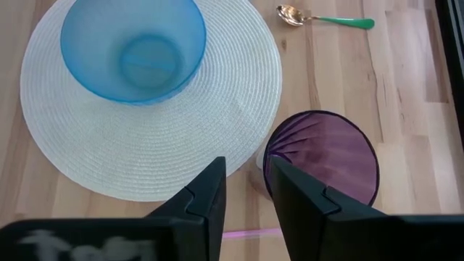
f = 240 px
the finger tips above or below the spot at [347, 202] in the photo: Above.
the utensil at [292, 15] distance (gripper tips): 34.1 cm.
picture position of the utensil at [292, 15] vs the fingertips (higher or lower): Higher.
